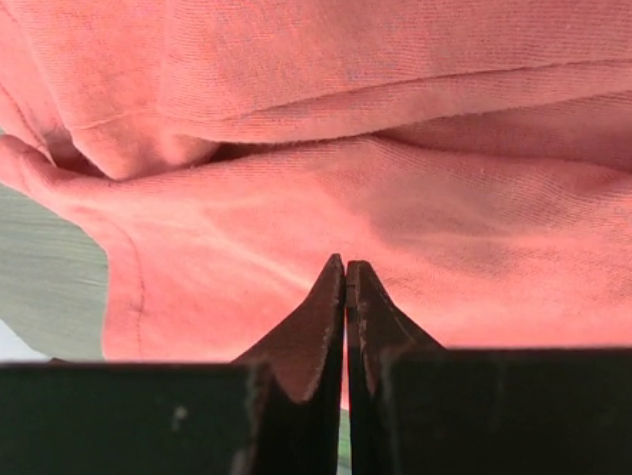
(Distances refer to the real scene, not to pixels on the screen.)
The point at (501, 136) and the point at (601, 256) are 37 millimetres apart.
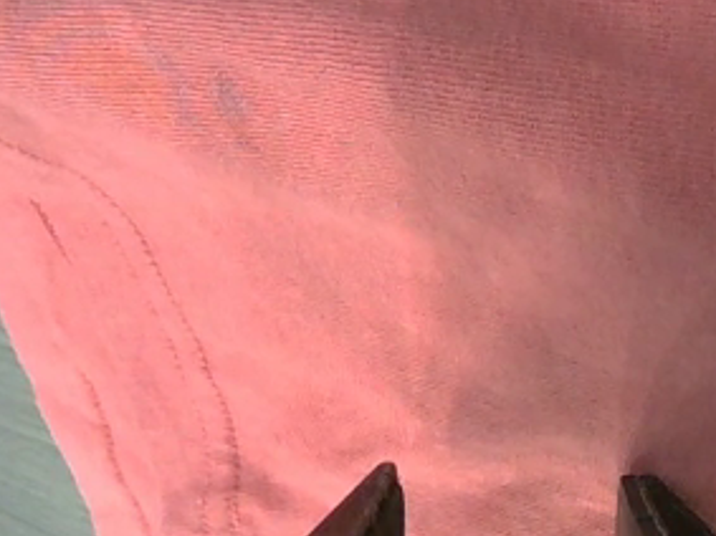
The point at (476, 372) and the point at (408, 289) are 16 millimetres apart.
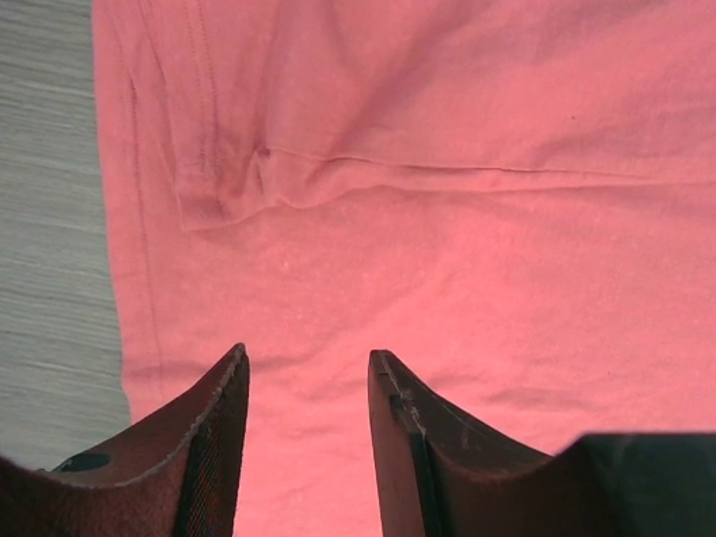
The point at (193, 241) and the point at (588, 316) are 202 millimetres apart.
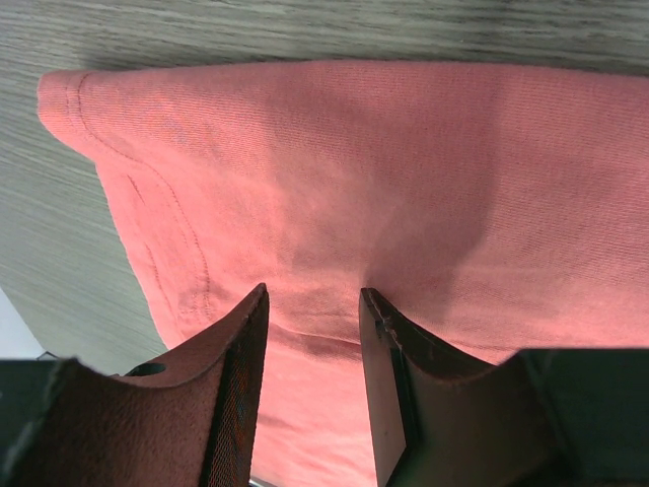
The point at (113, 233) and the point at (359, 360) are 153 millimetres apart.
